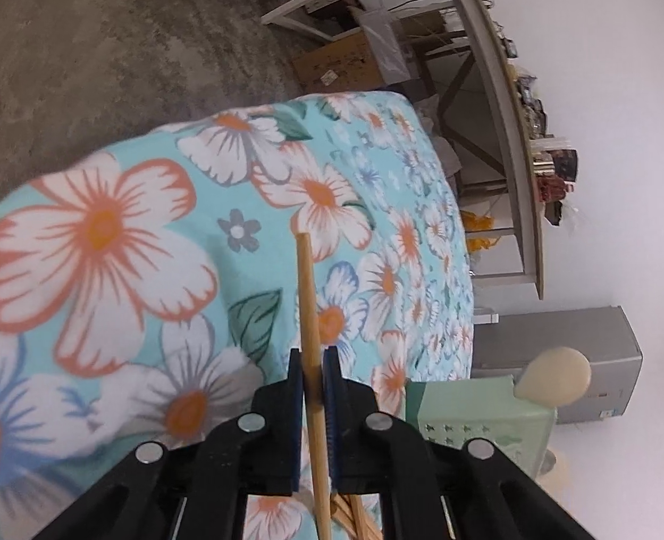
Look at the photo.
Looking at this photo, would you say pixel (x=369, y=6) is nearer to the camera than pixel (x=112, y=351)?
a) No b) Yes
a
depth check: pixel (x=266, y=297) beyond pixel (x=480, y=255)?
a) No b) Yes
a
Pixel (x=368, y=316) — depth?
a) 184 millimetres b) 61 millimetres c) 322 millimetres d) 106 millimetres
a
is pixel (x=190, y=460) closer than 30 millimetres to the camera
a) No b) Yes
a
What's the distance from my viewpoint to pixel (x=419, y=50)?
a) 1473 millimetres b) 2830 millimetres
a
